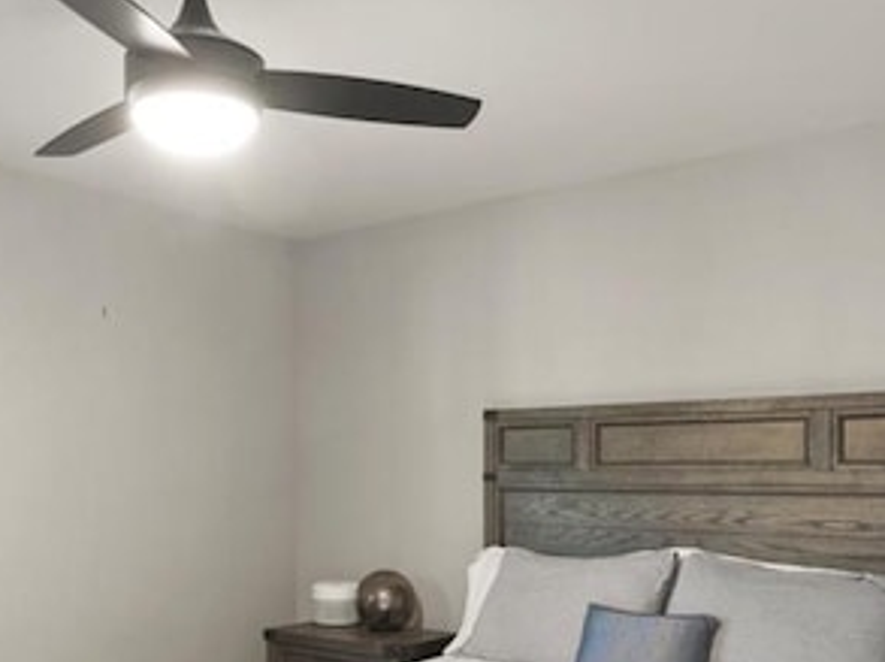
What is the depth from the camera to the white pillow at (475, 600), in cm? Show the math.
Edge pixels: (491, 546), (454, 654)
Actual size across the line of sight ≈ 41.7 cm
Apparent size = √((491 - 454)² + (654 - 546)²) = 114 px
Focal length ≈ 980 px
Distance = focal length · actual size / apparent size = 980 · 41.7 / 114 = 358.5 cm
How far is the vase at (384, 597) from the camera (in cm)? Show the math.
Edge pixels: (355, 602), (421, 602)
Actual size across the line of sight ≈ 26.3 cm
Apparent size = 421 - 355 = 66 px
Distance = focal length · actual size / apparent size = 980 · 26.3 / 66 = 390.5 cm
